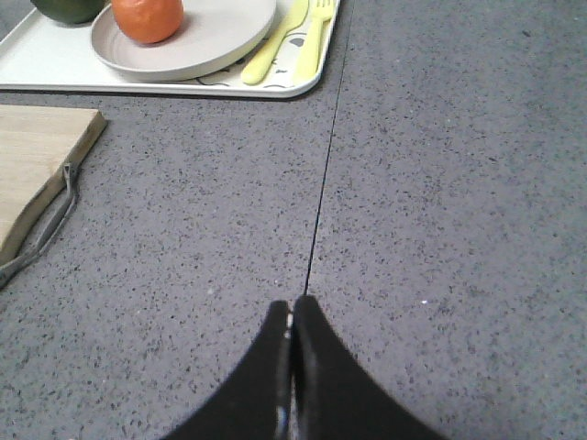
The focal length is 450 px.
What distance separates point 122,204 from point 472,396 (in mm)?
279

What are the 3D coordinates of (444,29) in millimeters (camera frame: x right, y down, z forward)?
(156, -182, 461)

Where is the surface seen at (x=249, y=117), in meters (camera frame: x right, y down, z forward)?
(-0.037, -0.083, 0.410)

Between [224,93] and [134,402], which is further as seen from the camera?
[224,93]

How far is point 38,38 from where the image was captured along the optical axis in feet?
1.776

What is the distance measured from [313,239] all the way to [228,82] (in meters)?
0.205

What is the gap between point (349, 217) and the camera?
326 millimetres

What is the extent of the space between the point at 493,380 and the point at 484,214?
0.114 m

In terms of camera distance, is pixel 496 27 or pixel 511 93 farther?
pixel 496 27

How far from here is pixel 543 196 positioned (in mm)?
318

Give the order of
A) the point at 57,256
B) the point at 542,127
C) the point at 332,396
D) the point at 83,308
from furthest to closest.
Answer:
the point at 542,127
the point at 57,256
the point at 83,308
the point at 332,396

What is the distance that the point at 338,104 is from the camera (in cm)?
40.7

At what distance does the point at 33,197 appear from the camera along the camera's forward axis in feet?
1.158

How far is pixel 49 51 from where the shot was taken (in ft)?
1.704

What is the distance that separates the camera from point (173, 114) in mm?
426

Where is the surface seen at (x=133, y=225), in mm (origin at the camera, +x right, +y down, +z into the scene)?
(-120, 13, 345)

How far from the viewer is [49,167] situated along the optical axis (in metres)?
0.372

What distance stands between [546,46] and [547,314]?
28.0cm

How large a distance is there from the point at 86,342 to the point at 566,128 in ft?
1.249

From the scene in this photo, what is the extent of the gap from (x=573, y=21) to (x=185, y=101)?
1.266 feet

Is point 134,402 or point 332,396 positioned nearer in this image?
point 332,396

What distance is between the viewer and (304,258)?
309 mm

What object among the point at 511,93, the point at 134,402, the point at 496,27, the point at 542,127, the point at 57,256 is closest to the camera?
the point at 134,402
